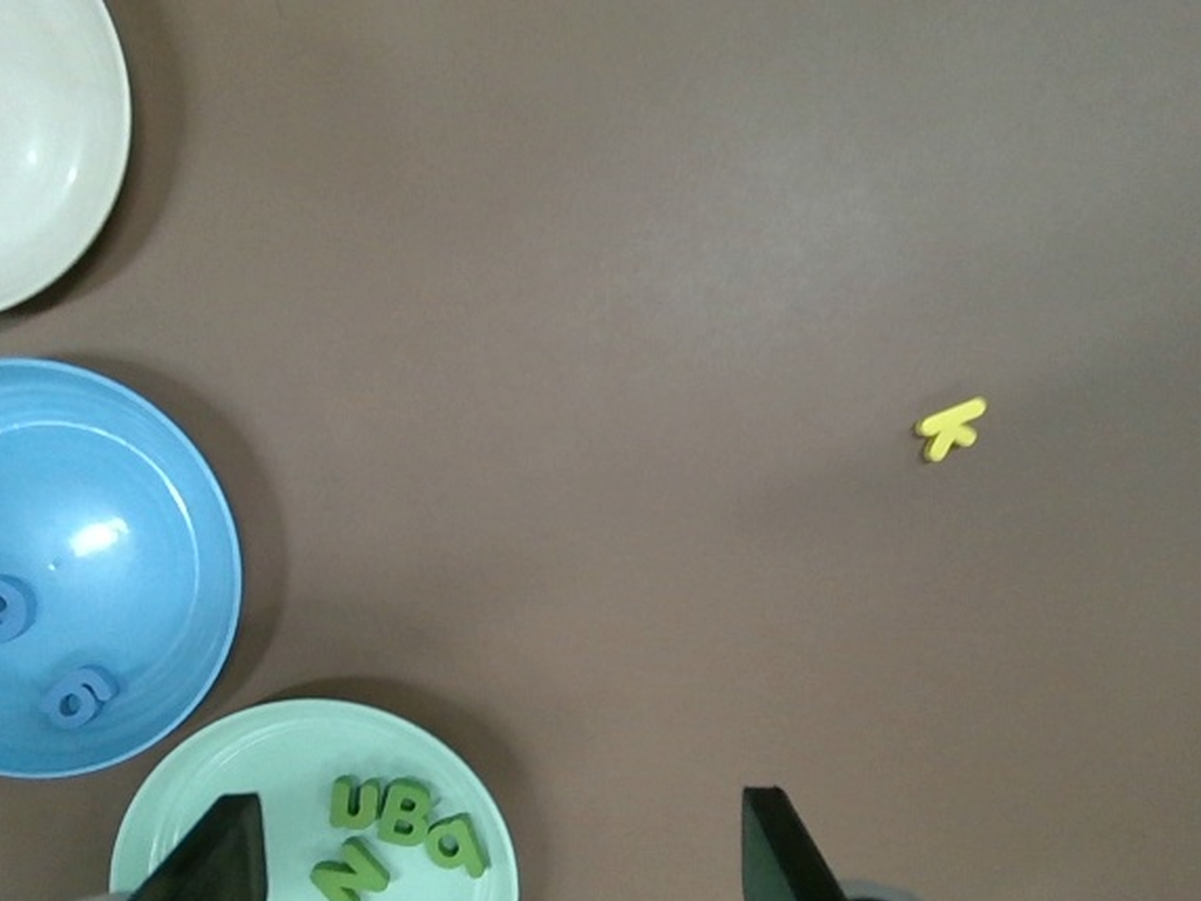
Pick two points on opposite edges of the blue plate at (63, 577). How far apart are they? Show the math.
True size ≈ 19.4 cm
Edge pixels: (62, 365), (62, 774)
Apparent size = 774 - 365 = 409 px
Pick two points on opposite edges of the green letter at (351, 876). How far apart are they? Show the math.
True size ≈ 3.2 cm
Edge pixels: (327, 896), (374, 858)
Apparent size = √((374 - 327)² + (896 - 858)²) = 60 px
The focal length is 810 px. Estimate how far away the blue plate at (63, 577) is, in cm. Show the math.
Depth = focal length · true size / apparent size = 810 · 19.4 / 409 = 38.4 cm
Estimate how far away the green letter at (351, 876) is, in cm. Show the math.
Depth = focal length · true size / apparent size = 810 · 3.2 / 60 = 43.2 cm
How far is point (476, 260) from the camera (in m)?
0.393
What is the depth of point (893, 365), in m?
0.406
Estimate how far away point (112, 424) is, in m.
0.383
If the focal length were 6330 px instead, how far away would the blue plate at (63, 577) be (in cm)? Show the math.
Depth = focal length · true size / apparent size = 6330 · 19.4 / 409 = 300.2 cm
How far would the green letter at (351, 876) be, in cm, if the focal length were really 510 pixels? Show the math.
Depth = focal length · true size / apparent size = 510 · 3.2 / 60 = 27.2 cm
